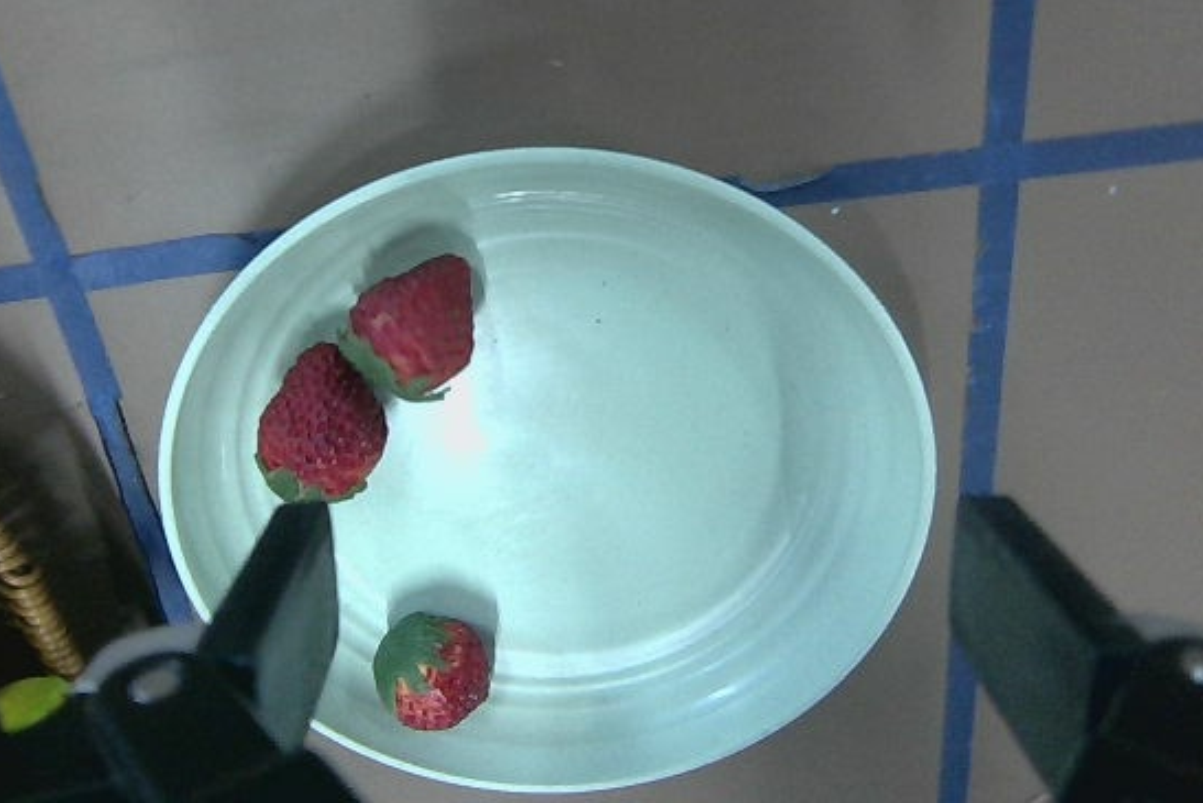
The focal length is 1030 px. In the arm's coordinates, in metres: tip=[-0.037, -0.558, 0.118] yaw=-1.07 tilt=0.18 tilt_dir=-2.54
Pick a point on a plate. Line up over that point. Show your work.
Plate: pixel (669, 485)
Where the gripper would land: (614, 272)
Offset right in the picture: about 0.015 m
Offset up in the picture: about -0.066 m
Picture right, in the arm's axes = (cos(yaw), sin(yaw)) = (cos(-1.07), sin(-1.07)) = (0.480, -0.877)
Picture up, in the arm's axes = (-sin(yaw), cos(yaw)) = (0.877, 0.480)
Move = offset right * picture right + offset up * picture up = 0.015 * (0.480, -0.877) + (-0.066) * (0.877, 0.480) = (-0.051, -0.045) m
New position = tip + move = (-0.037, -0.558) + (-0.051, -0.045) = (-0.088, -0.603) m
Distance to move = sqrt((-0.051)^2 + (-0.045)^2) = 0.068 m
Lined up before moving (within 0.02 m)? 0.068 >= 0.02, so no
